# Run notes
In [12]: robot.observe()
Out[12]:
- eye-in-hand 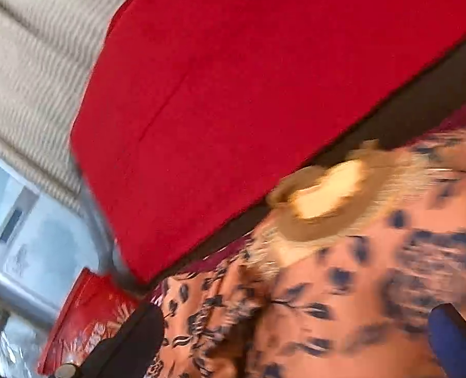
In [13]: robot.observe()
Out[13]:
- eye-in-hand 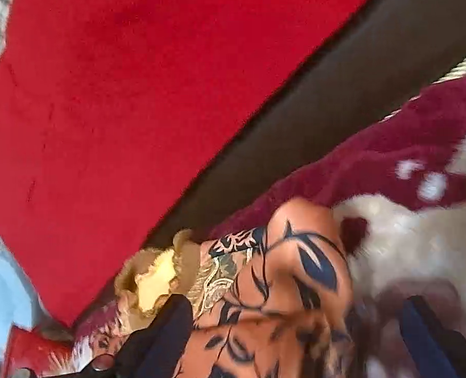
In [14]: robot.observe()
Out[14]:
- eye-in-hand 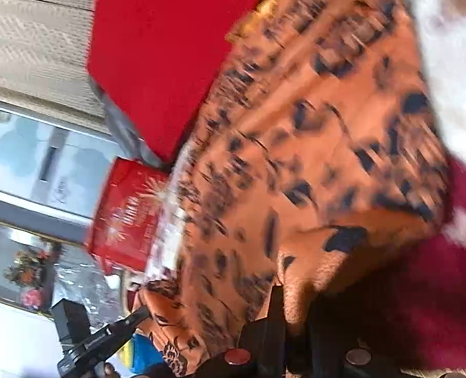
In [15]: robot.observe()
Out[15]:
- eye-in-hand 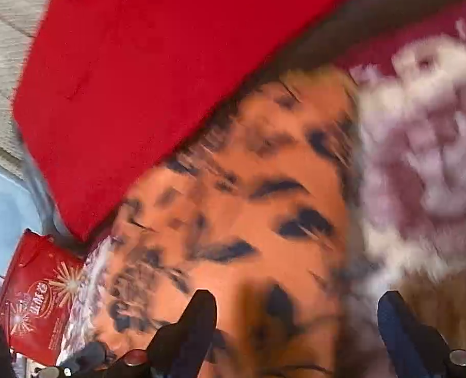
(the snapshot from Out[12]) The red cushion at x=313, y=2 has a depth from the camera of 362 millimeters.
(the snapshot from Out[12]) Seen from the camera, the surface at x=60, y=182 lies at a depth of 1469 millimeters.
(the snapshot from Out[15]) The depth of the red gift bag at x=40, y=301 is 647 millimeters.
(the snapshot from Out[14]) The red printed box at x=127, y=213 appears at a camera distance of 928 millimeters.
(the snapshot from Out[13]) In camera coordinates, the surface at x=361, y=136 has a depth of 219 millimeters.
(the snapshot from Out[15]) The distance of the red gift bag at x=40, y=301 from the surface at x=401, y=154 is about 810 millimeters.
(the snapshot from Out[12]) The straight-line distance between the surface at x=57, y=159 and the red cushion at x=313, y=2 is 1365 millimeters.
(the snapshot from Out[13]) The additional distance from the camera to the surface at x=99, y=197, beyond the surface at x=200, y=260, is 176 millimeters.
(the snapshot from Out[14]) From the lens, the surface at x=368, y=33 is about 171 millimeters away.
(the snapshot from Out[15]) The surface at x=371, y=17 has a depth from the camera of 275 millimeters.
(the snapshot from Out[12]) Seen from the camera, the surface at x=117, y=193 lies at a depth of 854 millimeters.
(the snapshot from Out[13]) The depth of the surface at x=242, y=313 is 186 millimeters.
